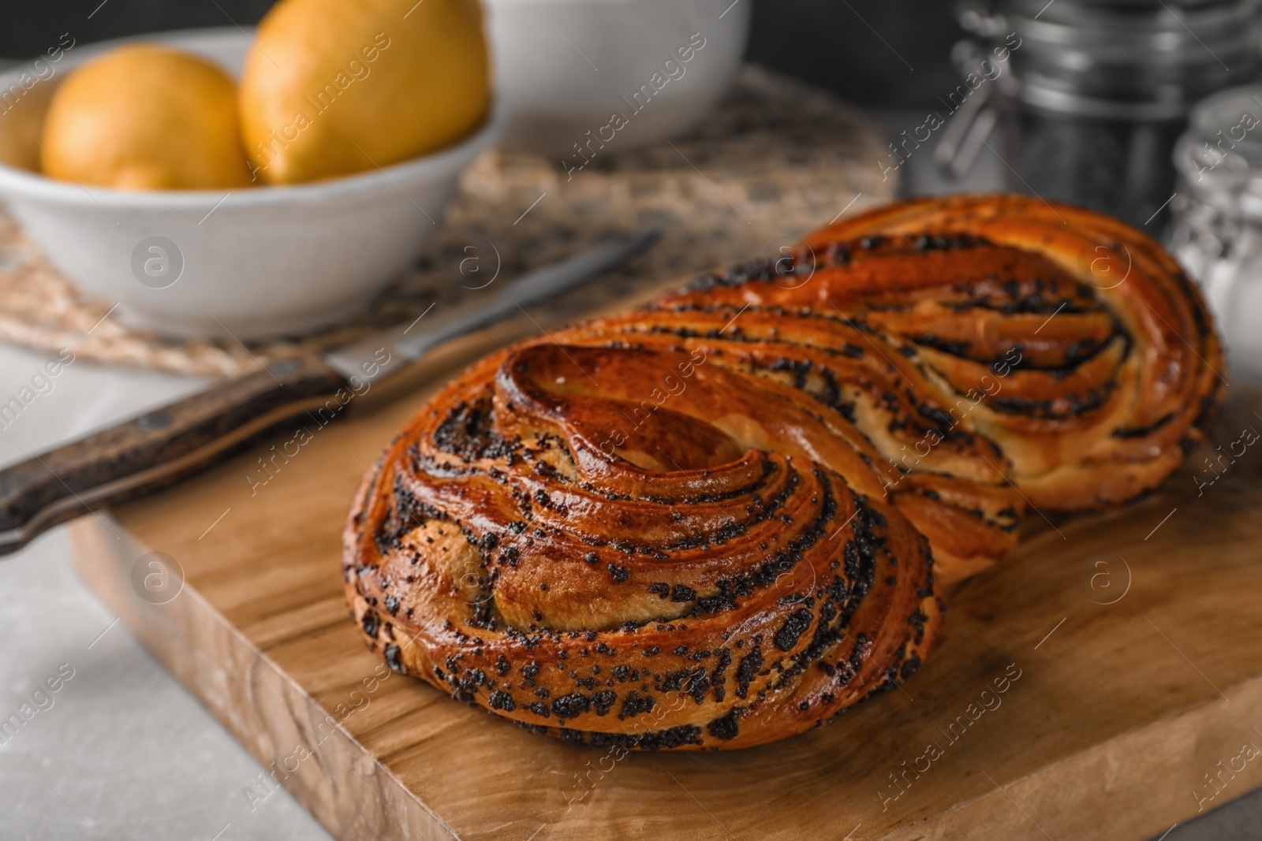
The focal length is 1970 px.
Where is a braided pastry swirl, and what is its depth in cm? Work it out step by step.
Location: (773, 473)
Edge pixels: (369, 637), (1202, 303)
Span in the image = sqrt((1202 - 369)^2 + (637 - 303)^2) = 897 px
Real span ≈ 22.8 cm
Depth = focal length * real span / span in the image = 1970 * 22.8 / 897 = 50.1 cm
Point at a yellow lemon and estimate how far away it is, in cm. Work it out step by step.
Location: (144, 122)
Edge pixels: (46, 120), (237, 125)
Span in the image = sqrt((237 - 46)^2 + (125 - 120)^2) = 191 px
Real span ≈ 6.3 cm
Depth = focal length * real span / span in the image = 1970 * 6.3 / 191 = 65.0 cm
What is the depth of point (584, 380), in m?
0.50
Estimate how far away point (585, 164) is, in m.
0.82
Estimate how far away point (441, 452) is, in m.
0.50
